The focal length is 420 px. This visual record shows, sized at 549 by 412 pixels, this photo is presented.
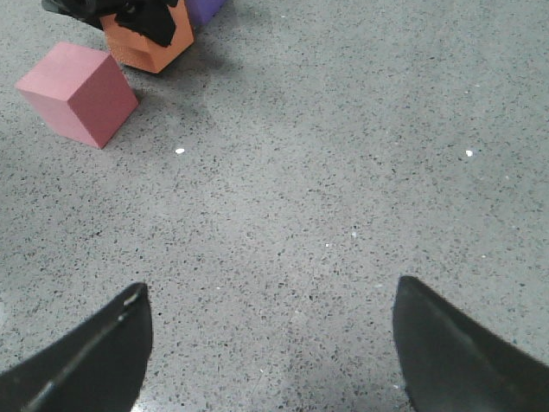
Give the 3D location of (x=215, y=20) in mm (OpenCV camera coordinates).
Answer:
(-64, -200, 457)

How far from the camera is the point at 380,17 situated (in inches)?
16.73

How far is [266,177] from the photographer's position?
1.118ft

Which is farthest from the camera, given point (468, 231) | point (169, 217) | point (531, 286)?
point (169, 217)

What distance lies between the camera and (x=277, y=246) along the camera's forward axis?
0.31 meters

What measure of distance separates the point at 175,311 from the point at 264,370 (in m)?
0.07

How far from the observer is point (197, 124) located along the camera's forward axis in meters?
0.38

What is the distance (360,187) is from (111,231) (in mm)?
196

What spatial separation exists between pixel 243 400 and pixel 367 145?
0.21 metres

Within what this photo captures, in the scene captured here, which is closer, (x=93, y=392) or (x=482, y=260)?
(x=93, y=392)

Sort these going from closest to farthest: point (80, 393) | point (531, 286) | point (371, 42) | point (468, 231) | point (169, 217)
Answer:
point (80, 393)
point (531, 286)
point (468, 231)
point (169, 217)
point (371, 42)

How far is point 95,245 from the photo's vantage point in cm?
32.8

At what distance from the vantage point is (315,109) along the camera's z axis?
1.220 ft

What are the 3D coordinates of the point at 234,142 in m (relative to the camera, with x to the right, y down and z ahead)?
(-0.034, -0.055, 0.364)

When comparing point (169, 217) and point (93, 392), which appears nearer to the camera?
point (93, 392)

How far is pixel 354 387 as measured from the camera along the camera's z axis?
0.833 ft

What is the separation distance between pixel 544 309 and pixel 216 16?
40.4 cm

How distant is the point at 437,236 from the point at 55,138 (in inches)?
13.40

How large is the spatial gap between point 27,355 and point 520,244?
33.7cm

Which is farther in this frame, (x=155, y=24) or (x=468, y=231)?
(x=155, y=24)

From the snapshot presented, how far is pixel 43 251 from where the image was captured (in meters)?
0.33

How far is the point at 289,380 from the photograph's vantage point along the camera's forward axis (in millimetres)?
260

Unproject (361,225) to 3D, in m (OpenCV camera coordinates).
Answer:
(0.063, 0.014, 0.308)
